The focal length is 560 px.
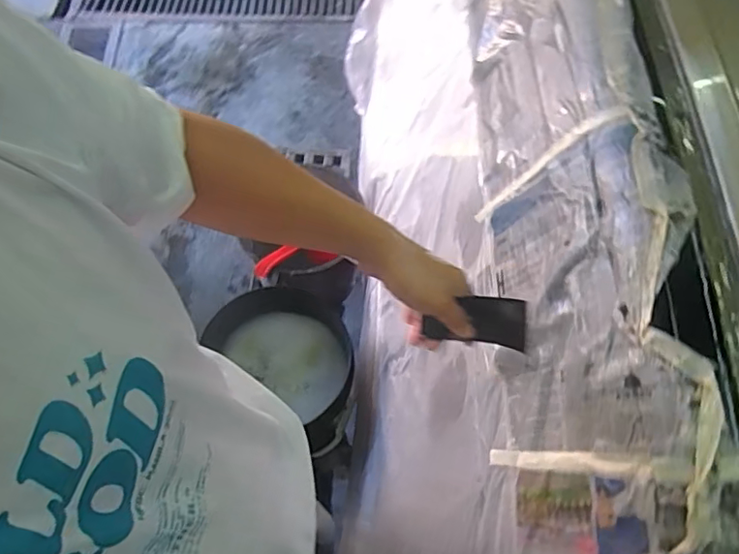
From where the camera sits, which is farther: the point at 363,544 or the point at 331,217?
the point at 363,544

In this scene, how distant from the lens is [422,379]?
948mm

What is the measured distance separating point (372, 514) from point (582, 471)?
0.524m

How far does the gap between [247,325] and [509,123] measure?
0.678 m

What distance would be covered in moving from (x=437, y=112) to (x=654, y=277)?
0.630 meters

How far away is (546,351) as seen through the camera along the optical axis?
0.648 m

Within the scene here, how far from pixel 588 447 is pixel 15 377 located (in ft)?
1.715

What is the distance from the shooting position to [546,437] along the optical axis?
25.11 inches

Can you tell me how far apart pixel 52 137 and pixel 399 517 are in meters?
0.830

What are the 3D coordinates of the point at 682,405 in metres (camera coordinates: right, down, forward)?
(0.280, 0.115, 0.503)

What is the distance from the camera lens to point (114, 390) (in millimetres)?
268

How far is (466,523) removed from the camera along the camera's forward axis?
2.463 ft

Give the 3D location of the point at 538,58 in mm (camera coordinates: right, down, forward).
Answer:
(233, -301, 776)

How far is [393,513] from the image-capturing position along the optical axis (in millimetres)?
946

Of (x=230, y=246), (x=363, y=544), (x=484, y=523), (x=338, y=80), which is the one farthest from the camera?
(x=338, y=80)

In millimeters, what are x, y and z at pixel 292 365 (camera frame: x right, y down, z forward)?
(-162, 187, 1189)

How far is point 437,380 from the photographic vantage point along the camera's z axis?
0.884 metres

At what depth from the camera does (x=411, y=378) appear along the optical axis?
0.982 meters

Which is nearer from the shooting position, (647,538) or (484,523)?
(647,538)

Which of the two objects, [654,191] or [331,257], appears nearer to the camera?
[654,191]

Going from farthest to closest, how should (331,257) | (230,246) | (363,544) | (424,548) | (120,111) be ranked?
(230,246), (331,257), (363,544), (424,548), (120,111)

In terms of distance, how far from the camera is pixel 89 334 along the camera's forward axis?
10.16 inches

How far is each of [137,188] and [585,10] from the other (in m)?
0.620
